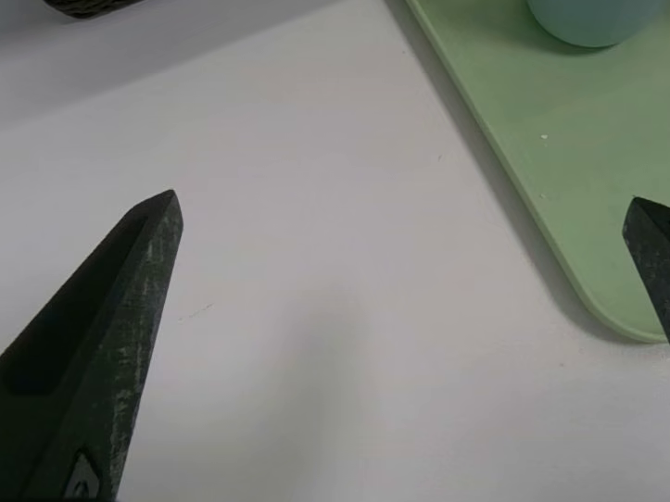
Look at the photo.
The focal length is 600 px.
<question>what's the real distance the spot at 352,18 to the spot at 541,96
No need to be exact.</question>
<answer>10 cm</answer>
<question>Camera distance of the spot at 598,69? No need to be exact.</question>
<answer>28 cm</answer>
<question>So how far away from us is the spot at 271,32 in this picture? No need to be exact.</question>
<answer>31 cm</answer>
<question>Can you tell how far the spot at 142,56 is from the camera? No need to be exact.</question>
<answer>31 cm</answer>
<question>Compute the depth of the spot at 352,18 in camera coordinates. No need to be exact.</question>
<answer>31 cm</answer>
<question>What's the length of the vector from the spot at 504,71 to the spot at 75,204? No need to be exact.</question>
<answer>21 cm</answer>
